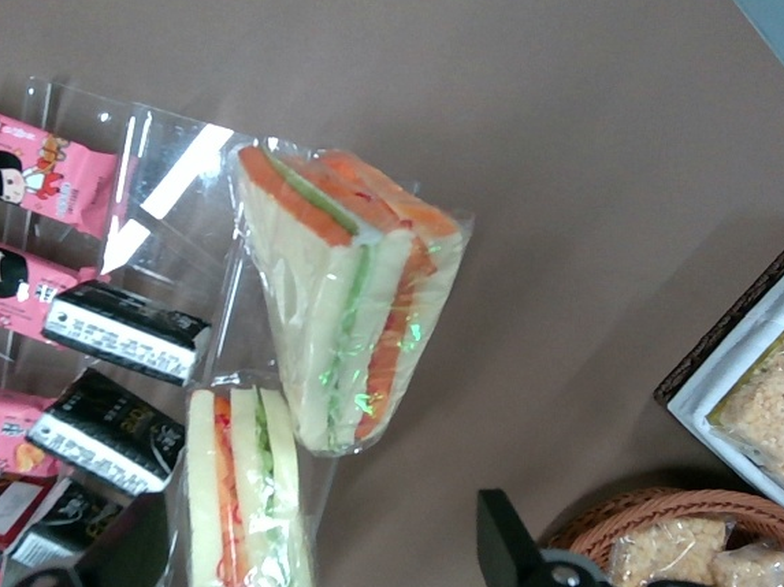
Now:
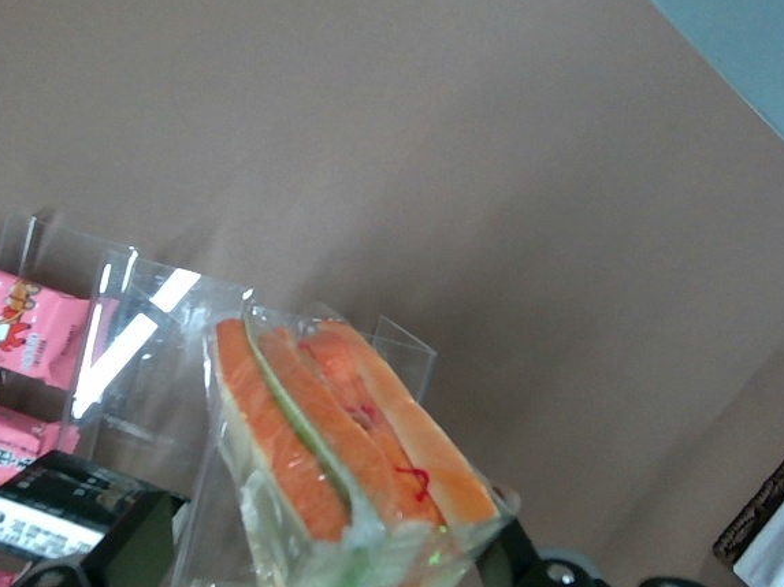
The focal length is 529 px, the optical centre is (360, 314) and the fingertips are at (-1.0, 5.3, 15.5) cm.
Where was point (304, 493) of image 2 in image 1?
[321, 227]
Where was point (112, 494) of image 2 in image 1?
[149, 309]
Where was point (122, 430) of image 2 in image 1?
[146, 274]
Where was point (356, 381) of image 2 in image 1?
[357, 180]
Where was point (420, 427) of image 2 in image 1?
[409, 196]
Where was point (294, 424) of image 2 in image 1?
[312, 195]
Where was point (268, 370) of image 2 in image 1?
[288, 168]
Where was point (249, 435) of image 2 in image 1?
[277, 206]
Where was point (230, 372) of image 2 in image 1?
[256, 175]
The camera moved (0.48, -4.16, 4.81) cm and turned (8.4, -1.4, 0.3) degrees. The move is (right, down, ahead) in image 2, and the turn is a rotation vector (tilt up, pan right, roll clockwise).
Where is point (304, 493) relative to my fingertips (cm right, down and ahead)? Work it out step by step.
In image 1: (321, 227)
Lens distortion: small
Without the rotation = (321, 227) rotated by (-8.4, 1.4, -0.3) degrees = (334, 306)
Shift in y = 306 - 493 = -187 px
Pixels from centre = 306 - 314 = -8 px
Depth = (focal length * move down - pixels from centre * move ahead) / shift = (529 * (-4.16) - (-8) * 4.81) / (-187) = (-2200.64 - (-38.48)) / (-187) = -2162.16 / (-187) = 11.6 cm
Right of the camera = (x - centre x) * depth / focal length = (304 - 360) * 11.6 / 529 = -1.2 cm
Down from the camera = (y - centre y) * depth / focal length = (493 - 314) * 11.6 / 529 = 3.9 cm
Offset = (right, down, depth) - fingertips = (-1.2, 3.9, 11.6) - (-1.0, 5.3, 15.5) = (-0.2, -1.4, -3.9) cm
Is that point where the fingertips would close? no
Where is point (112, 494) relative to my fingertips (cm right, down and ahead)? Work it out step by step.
In image 1: (149, 309)
Lens distortion: small
Without the rotation = (149, 309) rotated by (-8.4, 1.4, -0.3) degrees = (162, 388)
Shift in y = 388 - 494 = -106 px
Pixels from centre = 388 - 314 = 74 px
Depth = (focal length * move down - pixels from centre * move ahead) / shift = (529 * (-4.16) - 74 * 4.81) / (-106) = (-2200.64 - 355.94) / (-106) = -2556.58 / (-106) = 24.1 cm
Right of the camera: about -11.4 cm
Down from the camera: about 8.4 cm
Offset = (right, down, depth) - fingertips = (-11.4, 8.4, 24.1) - (-1.0, 5.3, 15.5) = (-10.4, 3.1, 8.6) cm
Is that point where the fingertips would close? no
